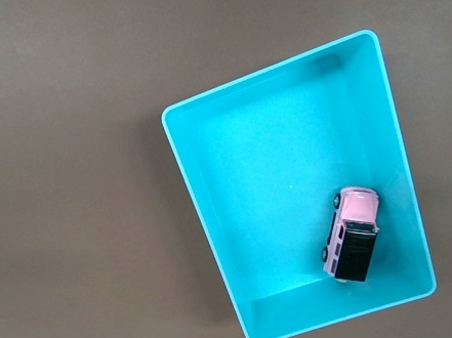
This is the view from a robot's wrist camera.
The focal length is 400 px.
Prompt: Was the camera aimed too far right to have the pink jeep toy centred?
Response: no

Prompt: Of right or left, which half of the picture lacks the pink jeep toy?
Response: left

